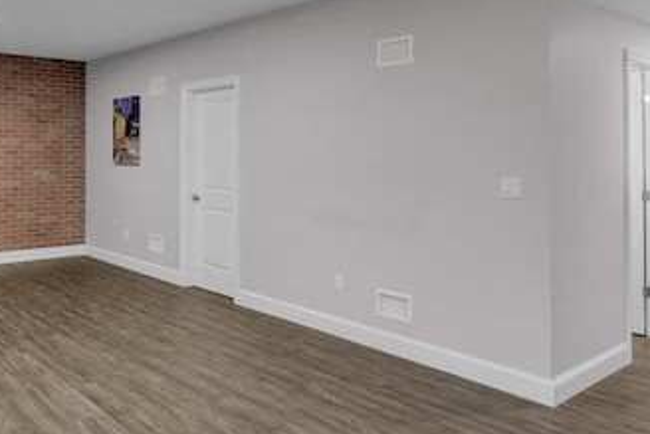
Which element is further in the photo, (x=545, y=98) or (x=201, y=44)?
(x=201, y=44)

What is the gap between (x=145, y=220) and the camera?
21.8 ft

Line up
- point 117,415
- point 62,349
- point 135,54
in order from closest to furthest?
point 117,415, point 62,349, point 135,54

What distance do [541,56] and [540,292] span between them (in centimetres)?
135

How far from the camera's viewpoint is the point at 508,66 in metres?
3.66

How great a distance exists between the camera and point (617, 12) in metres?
4.11

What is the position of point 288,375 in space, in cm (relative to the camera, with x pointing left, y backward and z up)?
(26, -386, -99)

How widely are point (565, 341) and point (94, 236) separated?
5.86 metres

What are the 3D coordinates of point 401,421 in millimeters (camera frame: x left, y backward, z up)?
(-364, -3325, -1050)

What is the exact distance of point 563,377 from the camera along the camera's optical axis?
12.4ft

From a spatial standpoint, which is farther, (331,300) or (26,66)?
(26,66)

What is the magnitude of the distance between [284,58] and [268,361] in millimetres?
2481

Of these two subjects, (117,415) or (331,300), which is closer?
(117,415)

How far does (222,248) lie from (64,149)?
10.3ft

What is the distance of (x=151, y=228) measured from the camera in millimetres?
6545

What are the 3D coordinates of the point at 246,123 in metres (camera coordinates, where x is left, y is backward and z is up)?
(0.74, -5.30, 0.87)

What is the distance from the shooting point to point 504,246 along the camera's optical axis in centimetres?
376

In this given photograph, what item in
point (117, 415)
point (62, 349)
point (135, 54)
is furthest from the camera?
point (135, 54)

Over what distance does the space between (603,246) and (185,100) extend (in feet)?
13.0

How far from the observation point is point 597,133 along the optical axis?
3.97 metres

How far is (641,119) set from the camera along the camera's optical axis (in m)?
4.94

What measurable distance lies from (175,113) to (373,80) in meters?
2.67

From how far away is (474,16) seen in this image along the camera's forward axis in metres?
3.75
